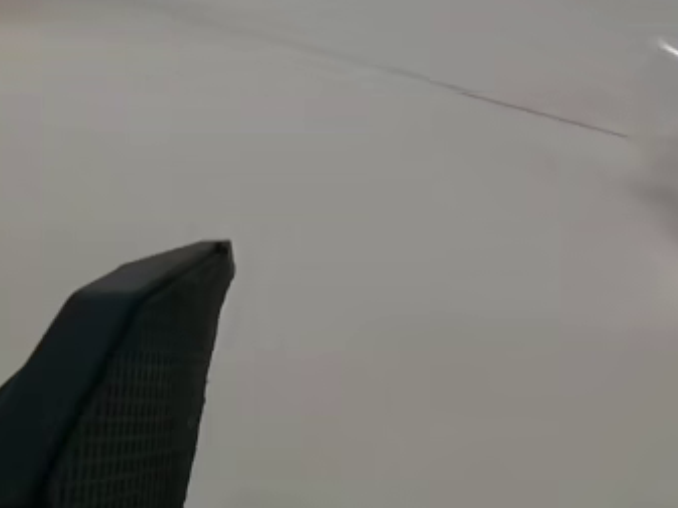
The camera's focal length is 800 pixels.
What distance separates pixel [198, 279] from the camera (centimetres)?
9
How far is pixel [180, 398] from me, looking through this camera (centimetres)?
9
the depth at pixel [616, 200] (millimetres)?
253
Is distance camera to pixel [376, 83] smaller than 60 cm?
yes
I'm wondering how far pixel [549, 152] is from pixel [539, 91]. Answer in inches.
2
